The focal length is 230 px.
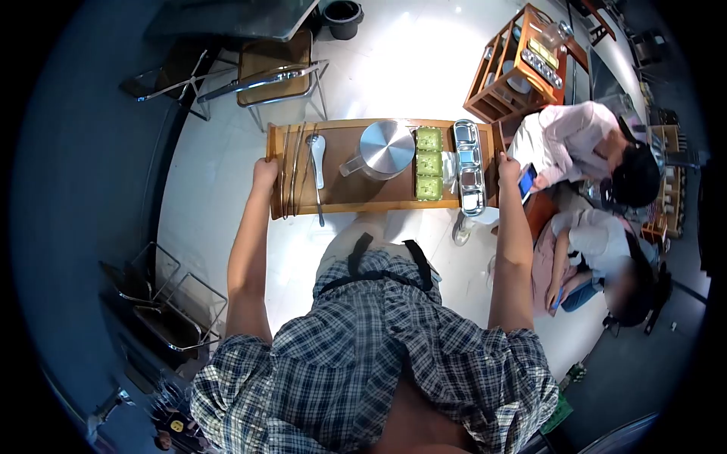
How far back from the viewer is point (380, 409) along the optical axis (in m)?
0.141

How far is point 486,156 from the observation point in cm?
60.8

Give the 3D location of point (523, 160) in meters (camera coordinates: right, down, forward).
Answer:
(0.702, -0.256, 0.816)

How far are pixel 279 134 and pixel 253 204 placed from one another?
25.4 centimetres

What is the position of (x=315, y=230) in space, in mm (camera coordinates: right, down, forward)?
(-318, 77, 1531)

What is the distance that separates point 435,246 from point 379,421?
1.452 metres

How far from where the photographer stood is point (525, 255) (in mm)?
364

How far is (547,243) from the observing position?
3.009 feet

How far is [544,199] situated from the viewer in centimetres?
93.4

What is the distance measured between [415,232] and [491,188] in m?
0.869

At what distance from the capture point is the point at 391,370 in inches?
7.39

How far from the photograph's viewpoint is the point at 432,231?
1.470m

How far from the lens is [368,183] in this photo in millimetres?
610

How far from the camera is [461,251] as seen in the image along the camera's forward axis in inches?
60.56

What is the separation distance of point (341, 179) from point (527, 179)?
764 millimetres

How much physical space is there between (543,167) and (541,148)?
0.325ft

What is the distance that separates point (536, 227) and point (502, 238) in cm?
83.7

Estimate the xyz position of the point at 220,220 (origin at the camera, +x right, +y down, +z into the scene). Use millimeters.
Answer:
(-1112, 15, 1566)
